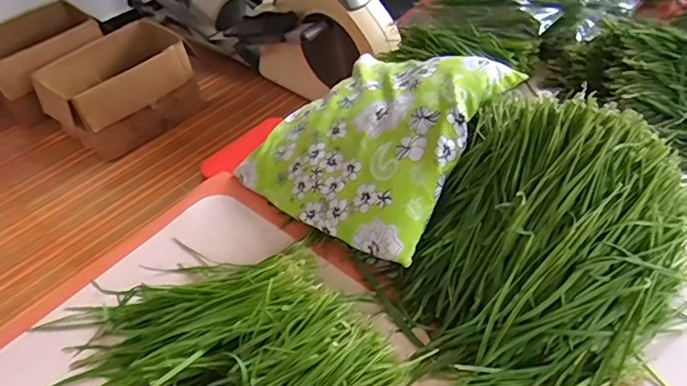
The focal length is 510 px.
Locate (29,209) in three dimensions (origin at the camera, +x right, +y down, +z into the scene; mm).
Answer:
(-1168, 62, 1953)

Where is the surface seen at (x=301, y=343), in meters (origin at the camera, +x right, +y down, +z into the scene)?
(-0.050, 0.178, 0.608)

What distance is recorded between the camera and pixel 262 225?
2.711 ft

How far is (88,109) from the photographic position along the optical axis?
1879 millimetres

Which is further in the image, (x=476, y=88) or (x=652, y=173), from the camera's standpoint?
(x=476, y=88)

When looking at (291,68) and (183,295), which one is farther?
(291,68)

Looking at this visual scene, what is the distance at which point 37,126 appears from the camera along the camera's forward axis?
2173mm

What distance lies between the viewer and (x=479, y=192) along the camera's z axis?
0.670m

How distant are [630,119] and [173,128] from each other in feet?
5.854

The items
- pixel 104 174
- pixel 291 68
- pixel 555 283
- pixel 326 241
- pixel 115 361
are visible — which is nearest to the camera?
pixel 555 283

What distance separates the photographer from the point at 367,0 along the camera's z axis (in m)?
1.738

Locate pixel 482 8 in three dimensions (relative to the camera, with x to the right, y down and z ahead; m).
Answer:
(0.305, -0.404, 1.115)

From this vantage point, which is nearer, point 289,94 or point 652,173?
point 652,173

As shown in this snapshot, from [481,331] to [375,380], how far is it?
14.6 cm

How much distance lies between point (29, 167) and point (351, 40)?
137.1 centimetres

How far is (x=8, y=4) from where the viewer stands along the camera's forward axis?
240.9cm

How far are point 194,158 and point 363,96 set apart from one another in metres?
1.300

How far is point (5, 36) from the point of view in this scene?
2.280 meters

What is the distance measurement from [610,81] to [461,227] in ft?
1.422

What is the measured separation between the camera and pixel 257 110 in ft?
7.135

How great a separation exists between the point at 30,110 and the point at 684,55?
7.412ft

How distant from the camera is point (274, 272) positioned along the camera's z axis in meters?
0.688

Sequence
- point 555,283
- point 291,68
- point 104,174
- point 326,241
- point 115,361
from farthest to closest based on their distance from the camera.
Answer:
point 291,68, point 104,174, point 326,241, point 115,361, point 555,283
